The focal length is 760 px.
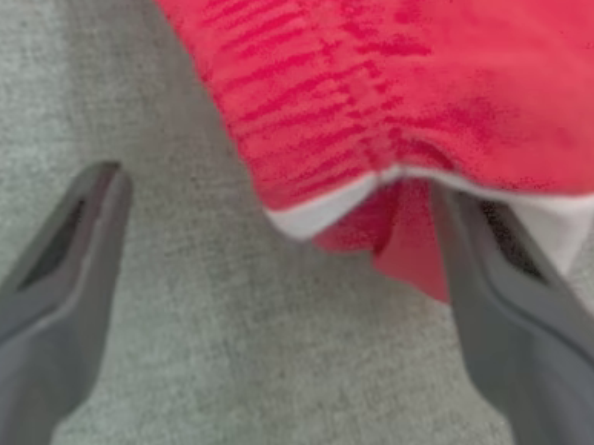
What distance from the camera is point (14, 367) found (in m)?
0.073

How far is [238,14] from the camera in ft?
0.335

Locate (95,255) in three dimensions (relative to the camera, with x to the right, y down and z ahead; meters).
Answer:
(-0.023, 0.004, 0.087)

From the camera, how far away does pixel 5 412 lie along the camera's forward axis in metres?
0.070

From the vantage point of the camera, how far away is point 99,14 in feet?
0.405

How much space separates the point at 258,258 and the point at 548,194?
4.9 cm

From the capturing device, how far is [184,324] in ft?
0.407

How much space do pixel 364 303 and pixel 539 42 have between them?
0.186 feet

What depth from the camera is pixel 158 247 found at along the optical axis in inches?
4.83

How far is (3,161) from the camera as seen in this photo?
114 millimetres

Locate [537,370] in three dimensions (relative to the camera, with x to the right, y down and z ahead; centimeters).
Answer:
(2.3, 1.4, 7.8)

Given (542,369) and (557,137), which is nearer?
(542,369)

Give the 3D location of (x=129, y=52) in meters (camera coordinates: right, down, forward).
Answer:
(-0.028, -0.028, 0.125)

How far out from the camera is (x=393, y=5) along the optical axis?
100 mm

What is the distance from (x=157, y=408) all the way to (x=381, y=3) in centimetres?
6.9

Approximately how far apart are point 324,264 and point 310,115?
0.041 m

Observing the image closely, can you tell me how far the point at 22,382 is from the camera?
7.3 cm
